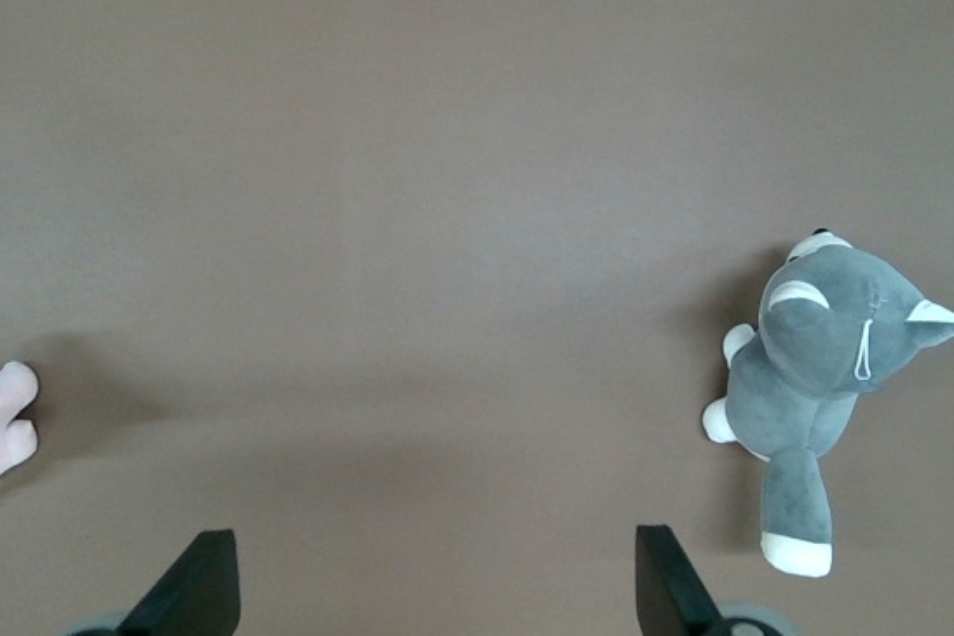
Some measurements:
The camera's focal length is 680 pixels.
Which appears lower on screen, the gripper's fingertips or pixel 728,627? Pixel 728,627
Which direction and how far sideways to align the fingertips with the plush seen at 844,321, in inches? Right by 10.8 inches
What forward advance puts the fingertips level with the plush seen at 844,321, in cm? 31.9 centimeters
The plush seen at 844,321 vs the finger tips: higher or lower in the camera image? Higher
